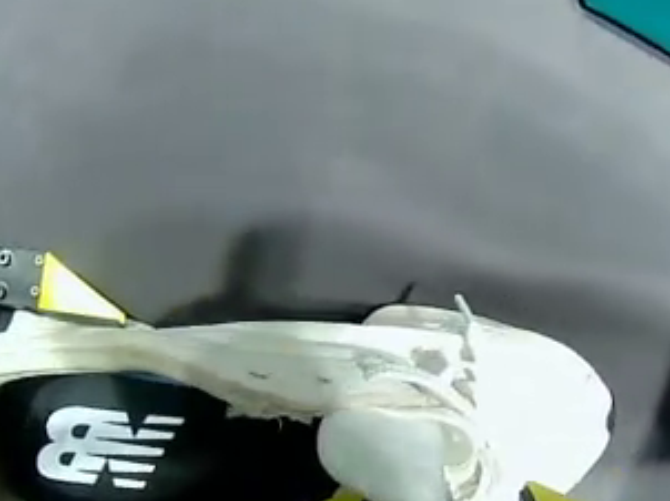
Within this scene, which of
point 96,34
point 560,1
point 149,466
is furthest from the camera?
point 560,1

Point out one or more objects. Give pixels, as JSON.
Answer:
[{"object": "tongue", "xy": [407, 451]}]

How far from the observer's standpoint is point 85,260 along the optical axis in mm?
192

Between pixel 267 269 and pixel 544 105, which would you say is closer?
pixel 267 269

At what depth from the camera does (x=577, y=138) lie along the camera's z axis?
0.262 m

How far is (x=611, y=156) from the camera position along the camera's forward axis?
0.268m

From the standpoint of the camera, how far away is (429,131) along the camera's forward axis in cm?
23.8

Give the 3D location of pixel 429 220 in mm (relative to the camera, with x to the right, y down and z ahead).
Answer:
(46, -15, 231)

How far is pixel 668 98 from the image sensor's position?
294mm

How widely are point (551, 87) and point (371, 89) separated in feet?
0.394

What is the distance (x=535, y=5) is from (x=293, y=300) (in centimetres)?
25.0

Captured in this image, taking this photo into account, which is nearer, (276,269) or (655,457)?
(276,269)

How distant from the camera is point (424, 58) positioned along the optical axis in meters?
0.244

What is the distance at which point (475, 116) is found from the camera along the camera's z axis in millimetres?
246

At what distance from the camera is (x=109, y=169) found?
200 mm

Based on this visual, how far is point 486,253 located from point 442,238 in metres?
0.027

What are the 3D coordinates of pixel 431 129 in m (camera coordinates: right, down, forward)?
(0.048, -0.064, 0.238)

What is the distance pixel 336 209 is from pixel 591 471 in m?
0.217
